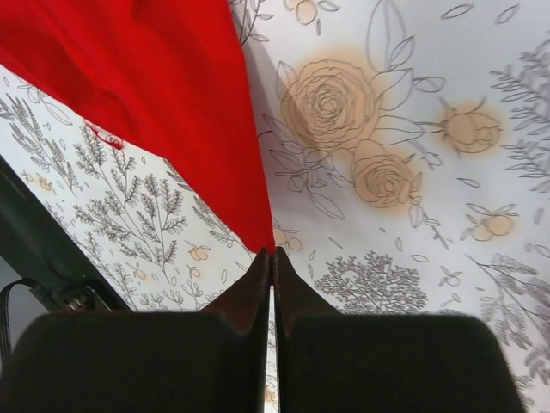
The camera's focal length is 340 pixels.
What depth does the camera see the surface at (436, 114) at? The camera is 132 mm from the surface at (436, 114).
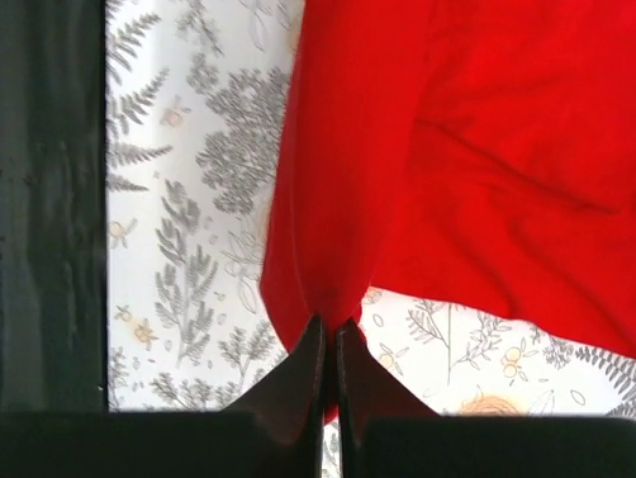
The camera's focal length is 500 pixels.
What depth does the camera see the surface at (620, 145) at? The camera is 269 mm from the surface at (620, 145).
